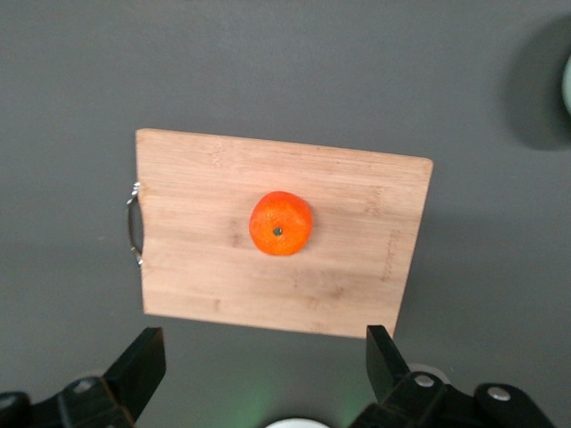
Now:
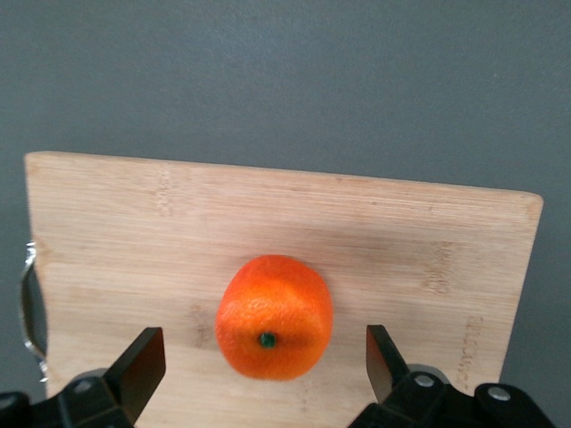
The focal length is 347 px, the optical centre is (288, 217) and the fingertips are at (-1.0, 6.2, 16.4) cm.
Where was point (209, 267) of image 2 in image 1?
[242, 199]
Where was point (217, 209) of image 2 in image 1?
[247, 165]
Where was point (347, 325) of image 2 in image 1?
[322, 233]
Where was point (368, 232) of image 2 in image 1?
[334, 179]
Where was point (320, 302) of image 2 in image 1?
[305, 214]
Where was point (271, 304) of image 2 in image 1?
[279, 213]
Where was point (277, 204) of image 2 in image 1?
[282, 162]
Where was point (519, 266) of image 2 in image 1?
[420, 200]
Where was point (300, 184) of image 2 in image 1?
[296, 150]
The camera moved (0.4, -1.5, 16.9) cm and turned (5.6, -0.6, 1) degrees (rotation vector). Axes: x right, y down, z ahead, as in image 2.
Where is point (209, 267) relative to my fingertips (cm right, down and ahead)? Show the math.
In image 1: (242, 199)
Lens distortion: small
Without the rotation = (242, 199) rotated by (-5.6, 0.6, -1) degrees = (246, 234)
Shift in x = 246 - 209 = 37 px
Pixels from centre = 246 - 288 = -42 px
Depth = (focal length * move right - pixels from centre * move ahead) / shift = (347 * 0.4 - (-42) * 16.9) / 37 = (138.8 - (-709.8)) / 37 = 848.6 / 37 = 22.9 cm
Right of the camera = (x - centre x) * depth / focal length = (209 - 288) * 22.9 / 347 = -5.2 cm
Down from the camera = (y - centre y) * depth / focal length = (267 - 217) * 22.9 / 347 = 3.3 cm
Offset = (right, down, depth) - fingertips = (-5.2, 3.3, 22.9) - (-1.0, 6.2, 16.4) = (-4.2, -2.9, 6.5) cm
Would closing now pinch that exact spot? no
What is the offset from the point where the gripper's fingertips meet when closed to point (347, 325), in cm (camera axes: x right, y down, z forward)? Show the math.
In image 1: (322, 233)
Lens distortion: small
Without the rotation = (322, 233) rotated by (-5.6, 0.6, -1) degrees = (327, 267)
Shift in y = 267 - 325 = -58 px
Pixels from centre = 267 - 217 = 50 px
Depth = (focal length * move down - pixels from centre * move ahead) / shift = (347 * (-1.5) - 50 * 16.9) / (-58) = (-520.5 - 845) / (-58) = -1365.5 / (-58) = 23.5 cm
Right of the camera = (x - centre x) * depth / focal length = (347 - 288) * 23.5 / 347 = 4.0 cm
Down from the camera = (y - centre y) * depth / focal length = (325 - 217) * 23.5 / 347 = 7.3 cm
Offset = (right, down, depth) - fingertips = (4.0, 7.3, 23.5) - (-1.0, 6.2, 16.4) = (5.0, 1.1, 7.1) cm
Would closing now pinch that exact spot? no
